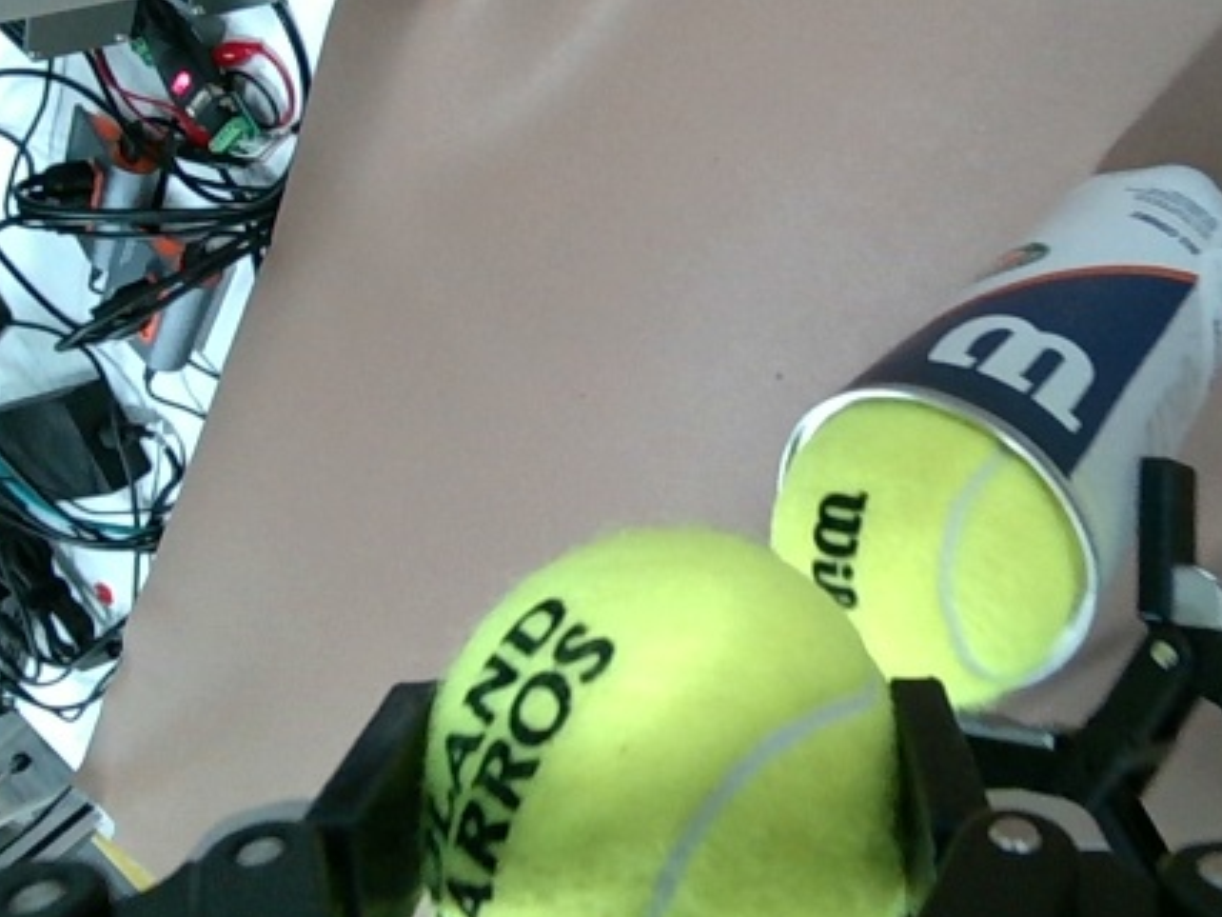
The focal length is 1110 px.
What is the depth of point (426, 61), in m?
0.52
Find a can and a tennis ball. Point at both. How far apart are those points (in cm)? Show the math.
Can: pixel (1086, 347), depth ≈ 25.9 cm
Tennis ball: pixel (660, 795), depth ≈ 11.9 cm
Offset across the image ≈ 10.0 cm
Depth offset = 25.9 − 11.9 = 14.0 cm
Distance = √(offset across the image² + depth offset²) = √(10.0² + 14.0²) = 17.2 cm
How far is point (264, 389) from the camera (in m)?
0.69
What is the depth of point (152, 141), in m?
0.64
